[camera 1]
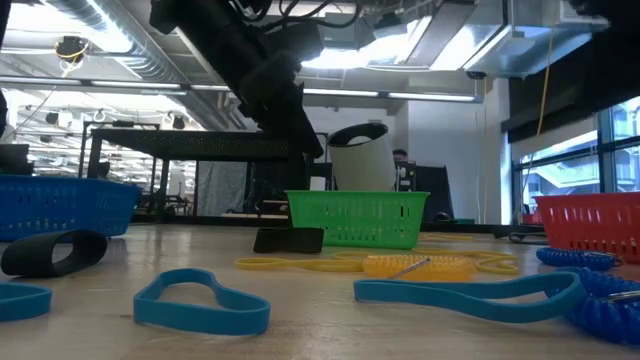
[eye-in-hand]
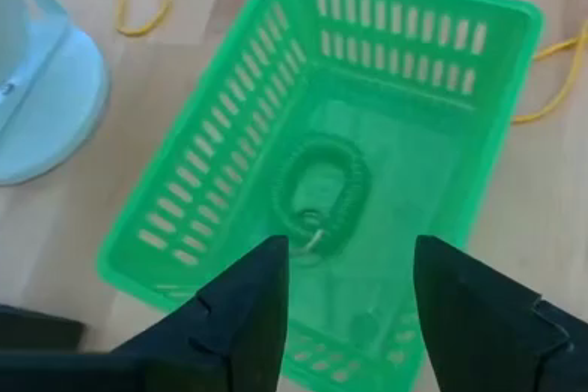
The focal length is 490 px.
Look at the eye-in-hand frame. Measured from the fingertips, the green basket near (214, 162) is 11.0 cm away.
